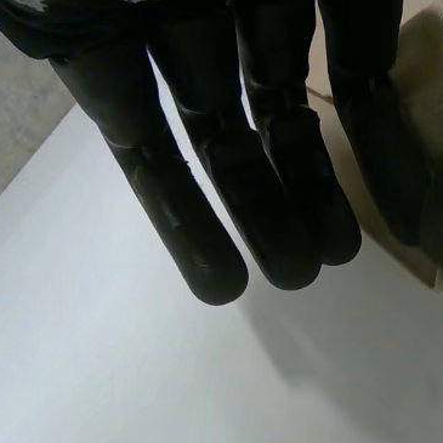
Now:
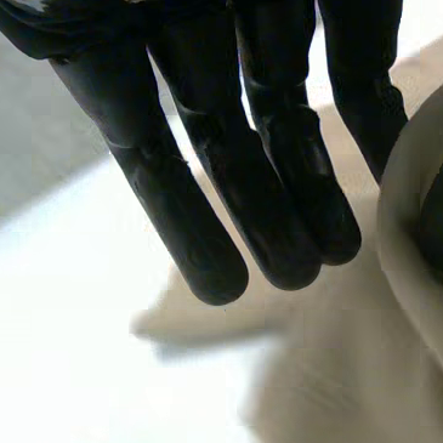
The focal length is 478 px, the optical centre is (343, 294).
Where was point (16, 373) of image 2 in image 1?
[95, 394]
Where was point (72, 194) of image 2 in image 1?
[53, 157]
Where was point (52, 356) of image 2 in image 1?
[147, 346]
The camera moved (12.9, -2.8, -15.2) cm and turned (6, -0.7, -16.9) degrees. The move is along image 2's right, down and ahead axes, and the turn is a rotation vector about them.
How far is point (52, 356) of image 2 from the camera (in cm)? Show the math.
In image 1: (147, 346)
Lens distortion: small
Without the rotation = (147, 346) rotated by (-6, 0.7, 16.9) degrees = (138, 337)
Shift in x = 138 − 52 = 86 px
Pixels from centre = 138 − 343 = -205 px
Depth = (focal length × move right − pixels from centre × move ahead) ÷ shift = (478 × 12.9 − (-205) × (-15.2)) ÷ 86 = (6166.2 − 3116) ÷ 86 = 3050.2 ÷ 86 = 35.5 cm
